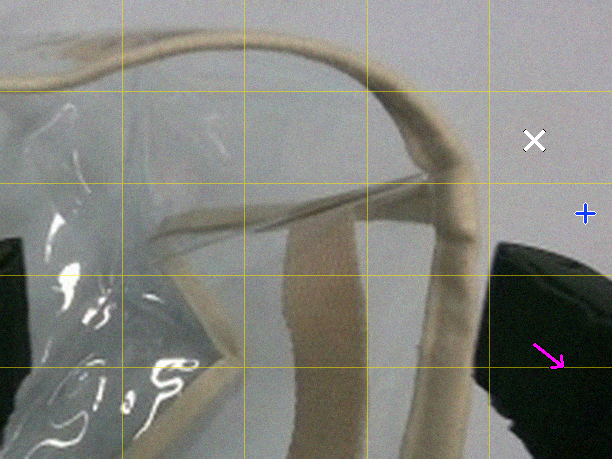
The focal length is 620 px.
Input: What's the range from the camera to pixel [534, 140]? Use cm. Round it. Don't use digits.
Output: Thirty-five centimetres.
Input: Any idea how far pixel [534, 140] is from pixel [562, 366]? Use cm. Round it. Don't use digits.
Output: Twenty-nine centimetres.
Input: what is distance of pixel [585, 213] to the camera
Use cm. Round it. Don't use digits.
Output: Thirty-four centimetres.
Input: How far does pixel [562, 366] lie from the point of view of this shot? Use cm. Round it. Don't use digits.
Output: Nine centimetres.
